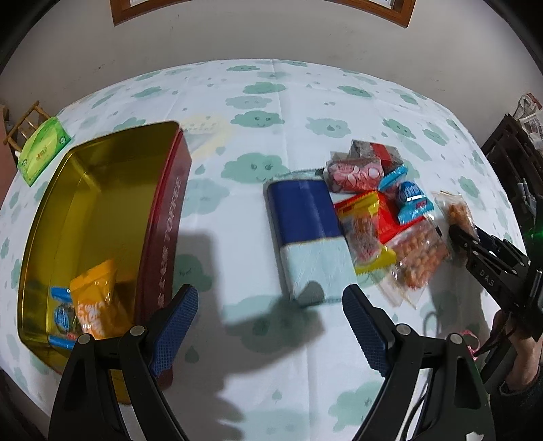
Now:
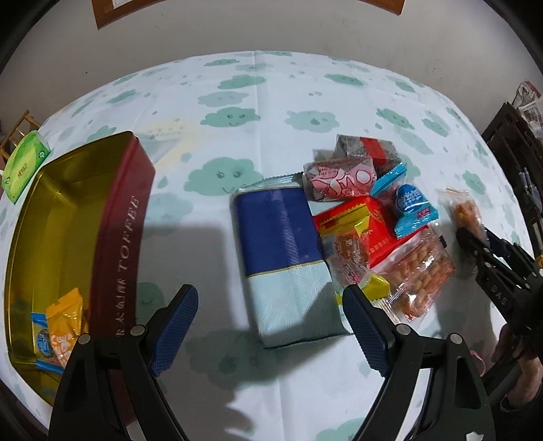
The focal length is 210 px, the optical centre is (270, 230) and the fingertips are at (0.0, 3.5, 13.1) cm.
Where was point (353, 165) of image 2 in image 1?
[366, 163]
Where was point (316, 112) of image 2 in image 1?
[331, 120]
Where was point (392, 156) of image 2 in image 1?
[396, 159]
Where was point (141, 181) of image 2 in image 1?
[182, 167]
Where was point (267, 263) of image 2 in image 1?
[298, 235]
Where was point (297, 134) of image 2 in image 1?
[316, 138]
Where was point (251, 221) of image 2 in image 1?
[285, 203]
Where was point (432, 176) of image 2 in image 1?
[430, 179]
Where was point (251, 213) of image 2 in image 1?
[284, 197]
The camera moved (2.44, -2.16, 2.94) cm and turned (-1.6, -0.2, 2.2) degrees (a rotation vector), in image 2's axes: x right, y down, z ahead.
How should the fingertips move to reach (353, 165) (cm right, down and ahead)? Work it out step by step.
In image 1: (366, 163)
Lens distortion: too large to triangulate
Estimated depth ≈ 13.6 cm
Right of the camera ≈ 5.9 cm
Down from the camera ≈ -4.6 cm
Offset = (right, down, depth) − fingertips = (5.9, -4.6, 13.6) − (0.0, 3.5, 13.1) = (5.9, -8.1, 0.5) cm
Is that point where the fingertips would close? no
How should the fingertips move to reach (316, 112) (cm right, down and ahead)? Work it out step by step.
In image 1: (331, 120)
Lens distortion: too large to triangulate
Estimated depth ≈ 22.6 cm
Right of the camera ≈ 5.7 cm
Down from the camera ≈ -14.6 cm
Offset = (right, down, depth) − fingertips = (5.7, -14.6, 22.6) − (0.0, 3.5, 13.1) = (5.7, -18.1, 9.5) cm
Is that point where the fingertips would close? no
